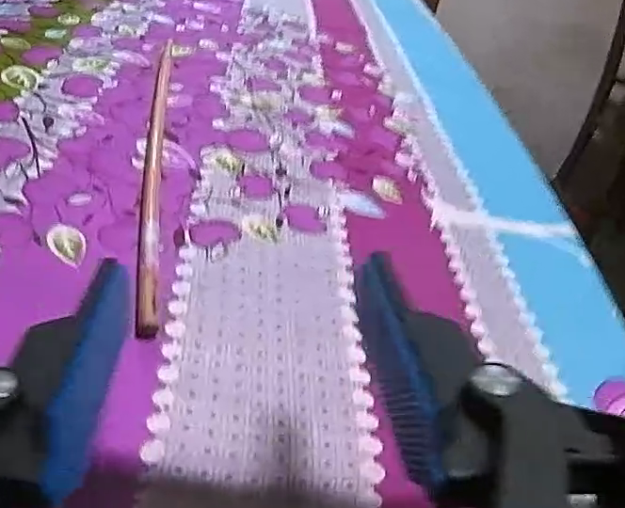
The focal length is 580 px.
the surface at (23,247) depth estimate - 17.3 cm.
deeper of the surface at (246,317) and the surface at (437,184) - The surface at (437,184).
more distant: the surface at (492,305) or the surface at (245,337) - The surface at (492,305).
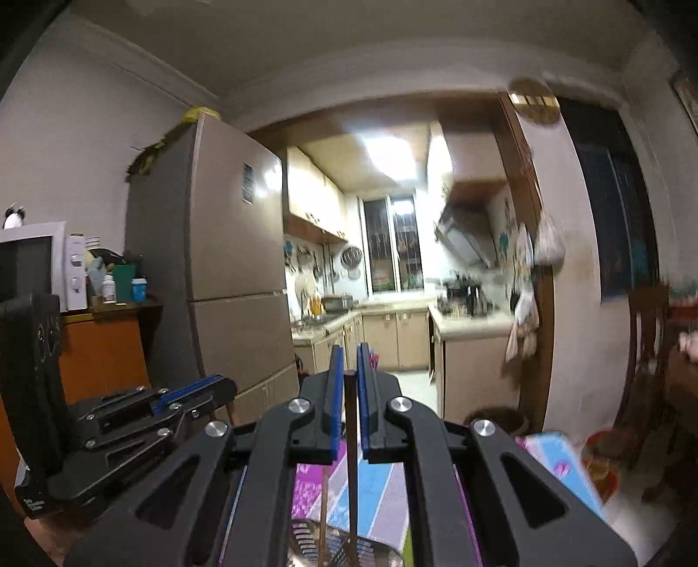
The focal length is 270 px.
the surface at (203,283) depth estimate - 77.0 cm.
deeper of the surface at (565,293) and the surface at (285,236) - The surface at (285,236).
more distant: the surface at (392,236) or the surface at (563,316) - The surface at (392,236).
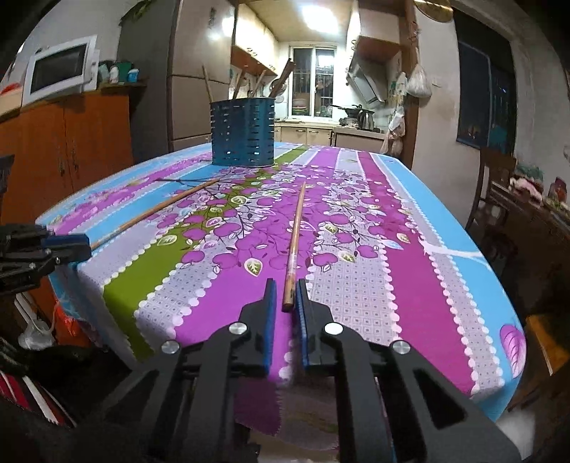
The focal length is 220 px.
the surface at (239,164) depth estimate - 41.6 cm.
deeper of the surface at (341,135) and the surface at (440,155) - The surface at (341,135).
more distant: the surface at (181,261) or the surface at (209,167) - The surface at (209,167).
